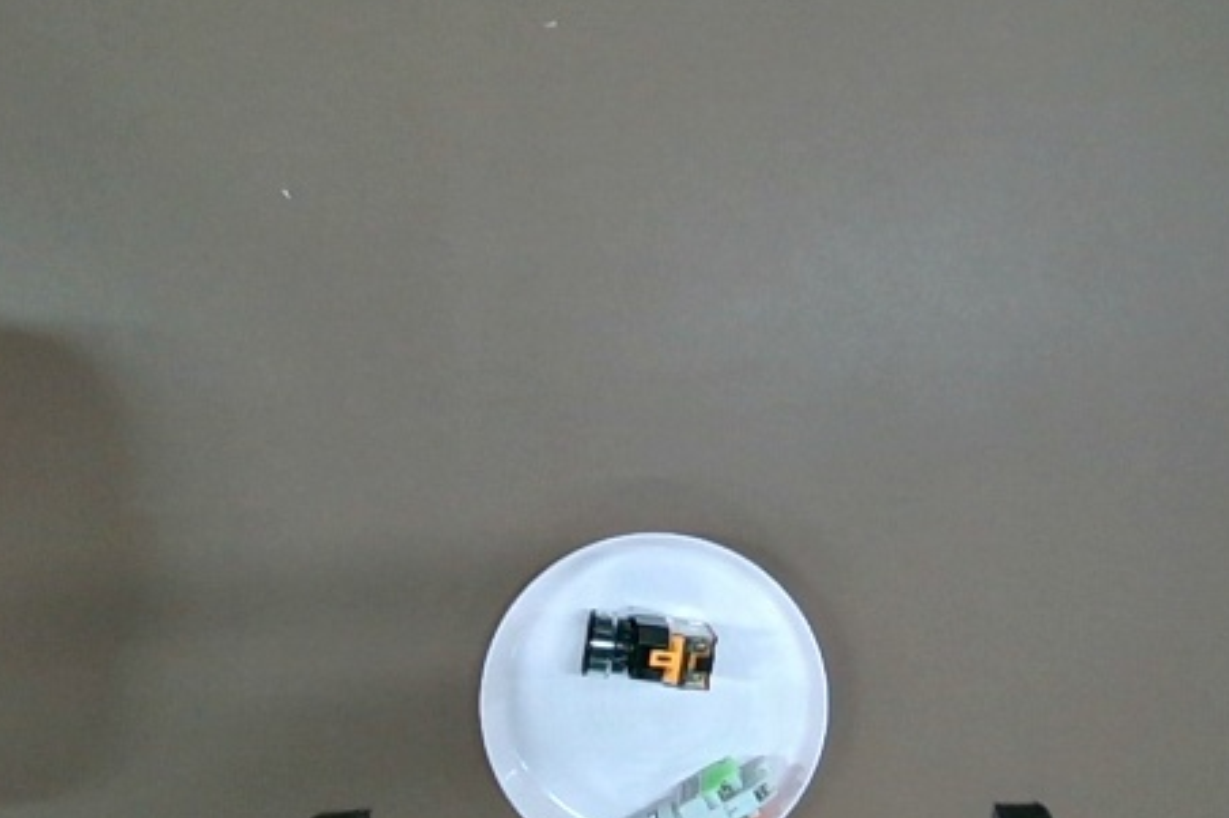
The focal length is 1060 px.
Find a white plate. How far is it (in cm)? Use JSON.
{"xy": [585, 751], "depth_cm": 57.1}
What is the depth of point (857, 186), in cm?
56.5
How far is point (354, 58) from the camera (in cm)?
55.4
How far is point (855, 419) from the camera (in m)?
0.570
